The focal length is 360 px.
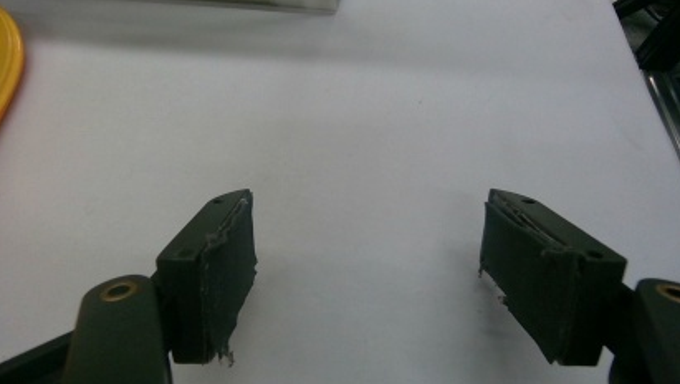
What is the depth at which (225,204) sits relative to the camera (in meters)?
0.085

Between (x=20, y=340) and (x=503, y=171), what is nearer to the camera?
(x=20, y=340)

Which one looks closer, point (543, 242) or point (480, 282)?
point (543, 242)

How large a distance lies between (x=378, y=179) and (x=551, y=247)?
0.076m

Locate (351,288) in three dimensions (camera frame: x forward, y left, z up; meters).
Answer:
(0.117, -0.004, -0.032)

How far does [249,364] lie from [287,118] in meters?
0.097

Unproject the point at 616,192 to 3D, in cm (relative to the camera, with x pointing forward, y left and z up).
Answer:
(13.6, -10.5, 0.0)

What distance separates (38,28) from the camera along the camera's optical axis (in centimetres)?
19.2

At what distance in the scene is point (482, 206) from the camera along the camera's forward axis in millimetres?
133

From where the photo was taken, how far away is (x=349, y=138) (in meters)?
0.150

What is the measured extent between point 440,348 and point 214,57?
16.3 centimetres

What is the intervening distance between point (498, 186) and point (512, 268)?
0.062 metres

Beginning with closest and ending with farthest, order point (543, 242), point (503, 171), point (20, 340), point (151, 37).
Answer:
1. point (543, 242)
2. point (20, 340)
3. point (503, 171)
4. point (151, 37)

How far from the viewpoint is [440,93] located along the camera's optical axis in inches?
6.43

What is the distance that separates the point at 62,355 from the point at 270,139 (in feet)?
0.345

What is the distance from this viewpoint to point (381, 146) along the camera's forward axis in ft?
0.485

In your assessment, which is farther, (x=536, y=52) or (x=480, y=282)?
(x=536, y=52)

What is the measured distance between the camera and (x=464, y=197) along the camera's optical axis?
0.135m

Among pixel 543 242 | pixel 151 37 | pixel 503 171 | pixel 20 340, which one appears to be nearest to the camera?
pixel 543 242

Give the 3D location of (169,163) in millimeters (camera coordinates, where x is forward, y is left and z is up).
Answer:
(144, 69, 12)

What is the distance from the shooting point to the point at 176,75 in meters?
0.171

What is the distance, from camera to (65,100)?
0.537 ft

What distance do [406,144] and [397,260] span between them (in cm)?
5.1
